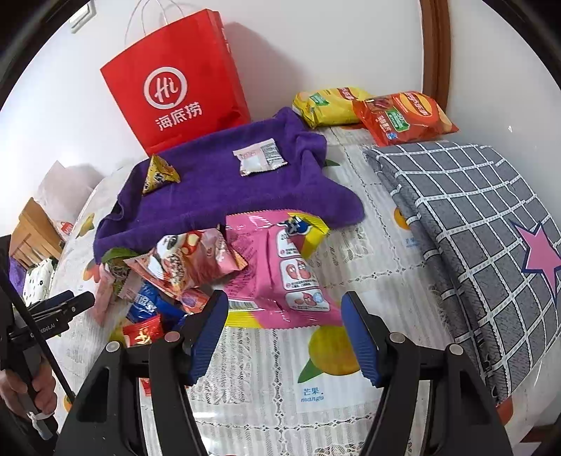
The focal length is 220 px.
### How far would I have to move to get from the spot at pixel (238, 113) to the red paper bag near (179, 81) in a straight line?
129 millimetres

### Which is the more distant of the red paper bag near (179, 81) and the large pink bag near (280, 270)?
The red paper bag

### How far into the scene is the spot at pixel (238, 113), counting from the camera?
339 millimetres

